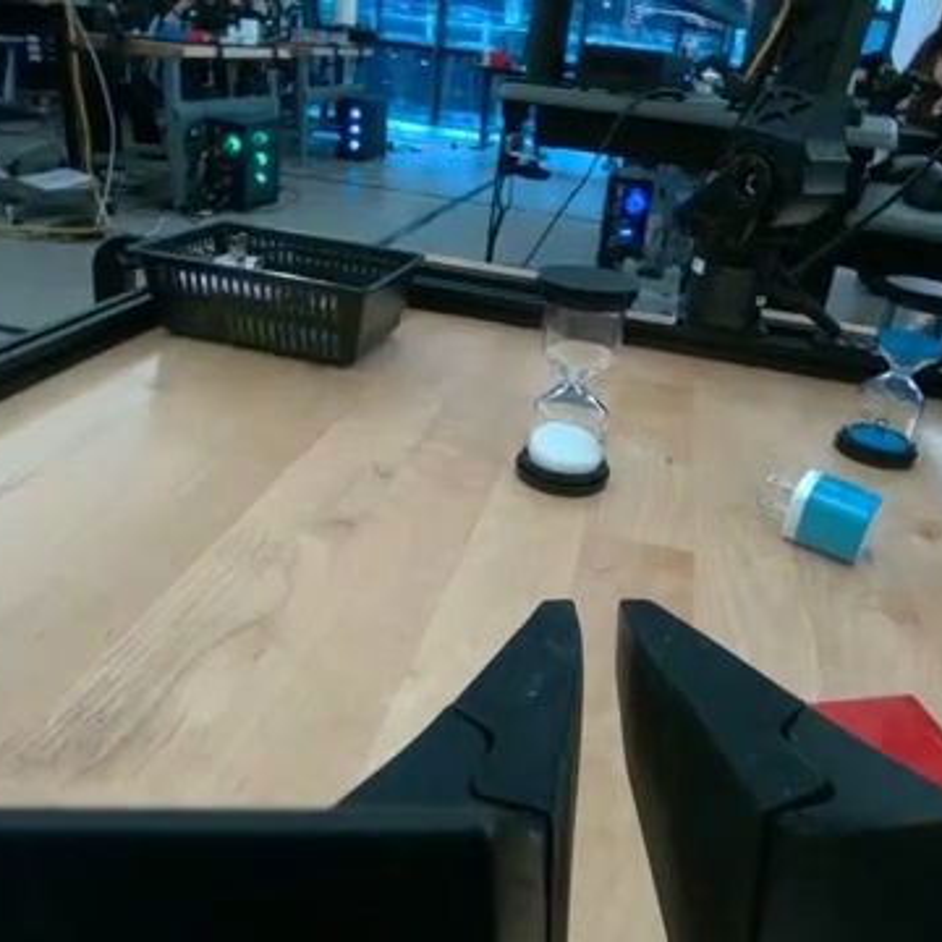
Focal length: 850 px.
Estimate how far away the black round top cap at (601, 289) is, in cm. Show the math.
True span ≈ 4.2 cm
Opposite edges: (541, 283), (637, 293)
Apparent span = √((637 − 541)² + (293 − 283)²) = 97 px
Depth = focal length × true span ÷ apparent span = 850 × 4.2 ÷ 97 = 36.8 cm
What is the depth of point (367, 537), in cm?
35.0
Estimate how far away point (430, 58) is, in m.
4.730
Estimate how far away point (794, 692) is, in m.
0.292
